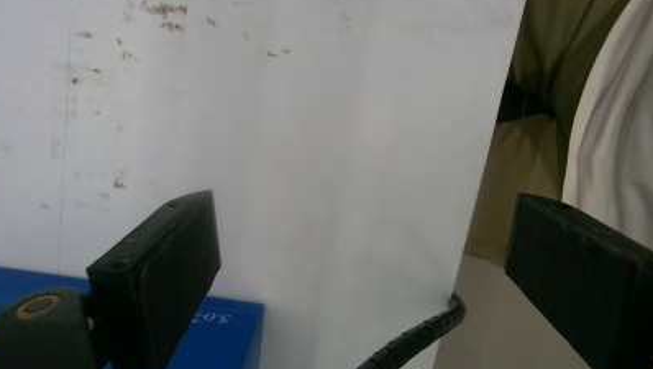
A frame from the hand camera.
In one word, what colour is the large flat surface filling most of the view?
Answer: White
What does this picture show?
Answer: A robot gripper's two dark jaws are open over a scuffed white surface, with a blue object and a black ribbed cable below and tan and cream fabric to the right.
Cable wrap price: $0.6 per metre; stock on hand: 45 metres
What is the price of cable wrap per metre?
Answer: $0.6 per metre
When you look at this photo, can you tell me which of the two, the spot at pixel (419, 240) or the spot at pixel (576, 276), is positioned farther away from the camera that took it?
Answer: The spot at pixel (419, 240)
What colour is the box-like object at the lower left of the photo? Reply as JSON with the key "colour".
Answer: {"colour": "blue"}
